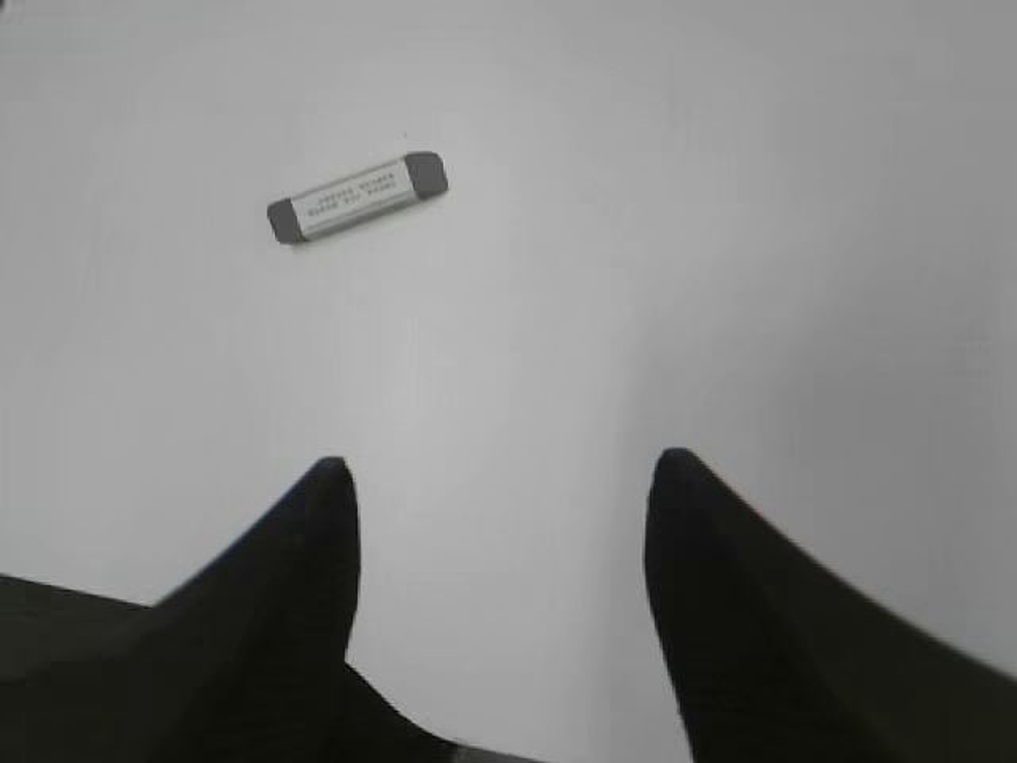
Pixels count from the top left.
[request] What does the eraser at (x=323, y=210) measure lengthwise? Give it in centimeters.
[reply] 6 cm
[request] What distance separates the eraser at (x=323, y=210) from the camera? Give it in centimeters.
[reply] 27 cm
